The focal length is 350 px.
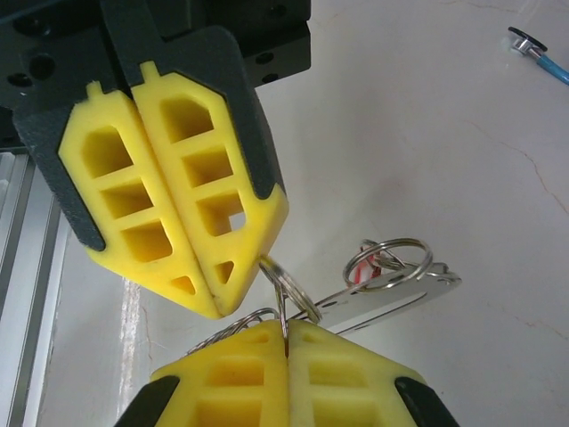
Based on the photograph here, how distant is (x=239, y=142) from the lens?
0.268 feet

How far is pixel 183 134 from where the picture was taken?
88mm

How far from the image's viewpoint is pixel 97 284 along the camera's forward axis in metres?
0.264

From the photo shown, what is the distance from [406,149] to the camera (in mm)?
323

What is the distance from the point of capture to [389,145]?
32.5 centimetres

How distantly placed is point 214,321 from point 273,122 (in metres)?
0.188

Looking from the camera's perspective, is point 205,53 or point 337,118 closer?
point 205,53

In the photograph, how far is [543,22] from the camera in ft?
1.325

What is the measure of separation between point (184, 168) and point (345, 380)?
0.059 meters

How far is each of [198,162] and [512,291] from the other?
277 mm

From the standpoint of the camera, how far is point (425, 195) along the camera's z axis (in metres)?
0.303

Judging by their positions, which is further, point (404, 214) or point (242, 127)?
point (404, 214)

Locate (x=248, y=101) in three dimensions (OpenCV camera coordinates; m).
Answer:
(-0.008, -0.026, 0.080)

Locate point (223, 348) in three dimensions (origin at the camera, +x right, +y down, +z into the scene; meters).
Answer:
(-0.013, 0.029, 0.074)

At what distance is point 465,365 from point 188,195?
0.807 feet

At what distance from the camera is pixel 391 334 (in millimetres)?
253

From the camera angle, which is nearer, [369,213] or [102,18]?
[102,18]
